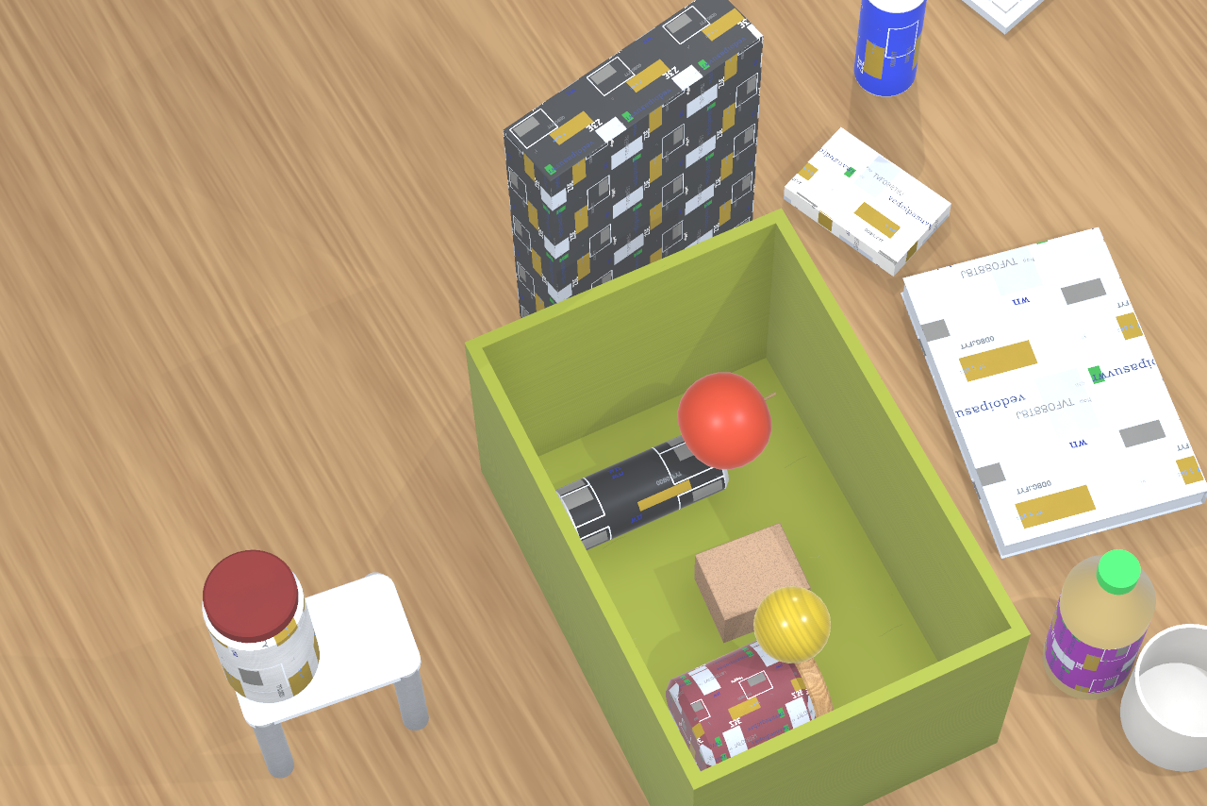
* **the book seen at (1052, 393) distance to camera (metres):** 2.27
* **the bottle seen at (1099, 625) distance to camera (metres):** 2.07
* **the box seen at (867, 201) distance to camera (metres):** 2.36
* **pixel (812, 208) distance to camera (metres):** 2.36
* **pixel (636, 764) distance to camera (metres):** 2.13
